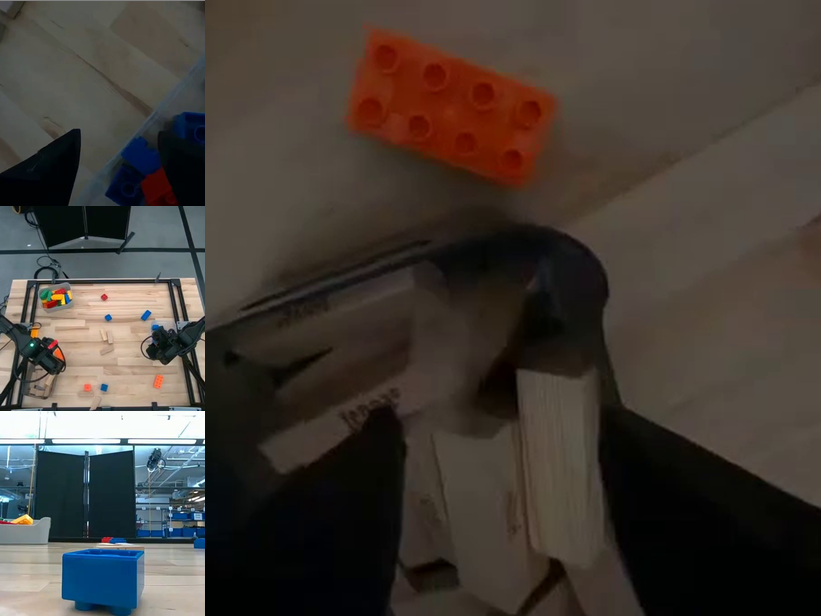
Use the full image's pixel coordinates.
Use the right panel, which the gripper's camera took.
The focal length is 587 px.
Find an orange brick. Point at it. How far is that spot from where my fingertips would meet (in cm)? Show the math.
Where the fingertips would meet: pixel (506, 432), depth ≈ 11.0 cm
Orange brick: pixel (453, 105), depth ≈ 18.9 cm
Forward = object depth − fingertip depth = 18.9 − 11.0 = 7.9 cm
Right of the fingertips ≈ -1.0 cm
Down from the fingertips ≈ -9.2 cm
Total distance = √(forward² + right² + down²) = √(7.9² + (-1.0)² + (-9.2)²) = 12.2 cm
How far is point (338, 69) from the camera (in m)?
0.203
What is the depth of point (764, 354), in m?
0.244
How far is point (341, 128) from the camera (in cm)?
21.0
